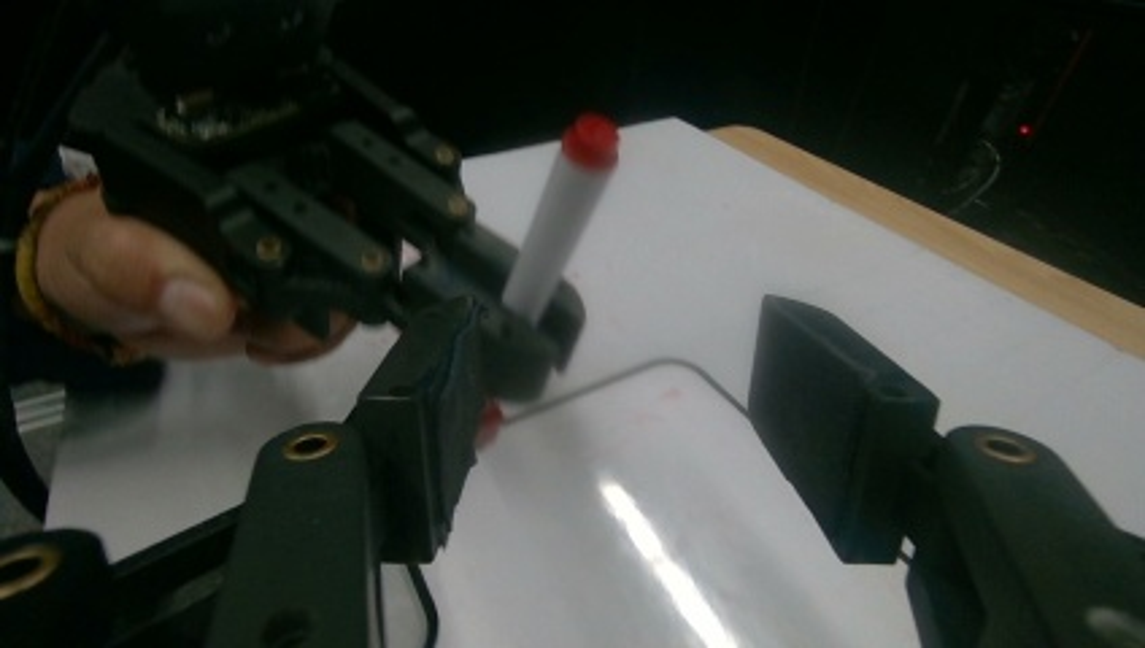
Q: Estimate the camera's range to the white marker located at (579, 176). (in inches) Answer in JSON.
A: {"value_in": 4.6}
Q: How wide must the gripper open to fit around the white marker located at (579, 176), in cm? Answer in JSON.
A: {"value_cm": 1.0}
